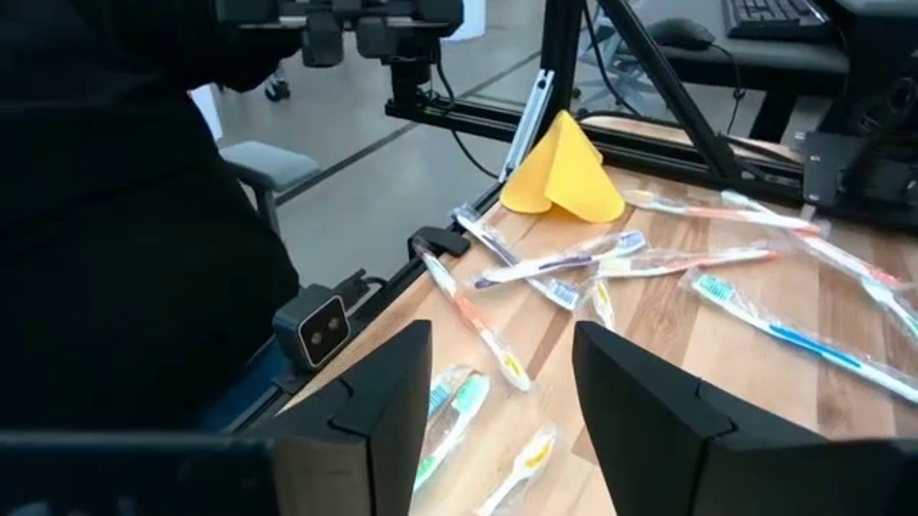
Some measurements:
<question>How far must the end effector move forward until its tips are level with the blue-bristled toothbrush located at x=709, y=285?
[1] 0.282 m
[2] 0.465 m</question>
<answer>[1] 0.282 m</answer>
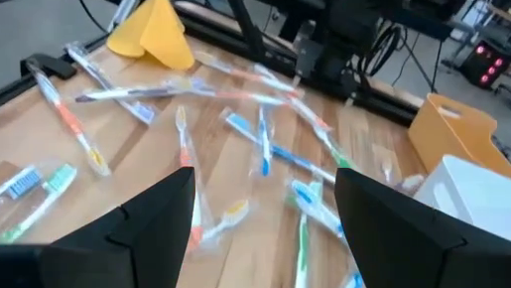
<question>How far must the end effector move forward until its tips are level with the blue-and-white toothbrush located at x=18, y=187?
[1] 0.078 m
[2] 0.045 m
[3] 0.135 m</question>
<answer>[3] 0.135 m</answer>
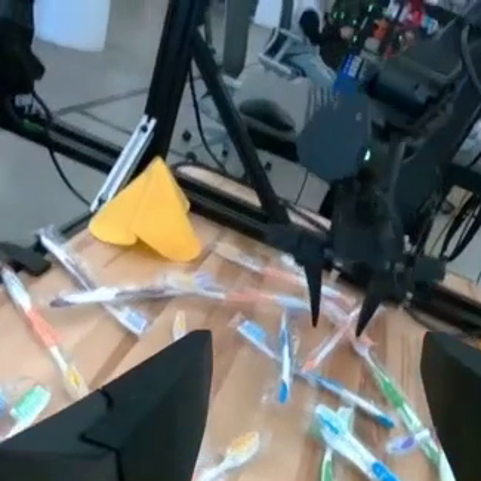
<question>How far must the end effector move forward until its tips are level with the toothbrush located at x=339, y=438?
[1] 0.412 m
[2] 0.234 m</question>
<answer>[2] 0.234 m</answer>
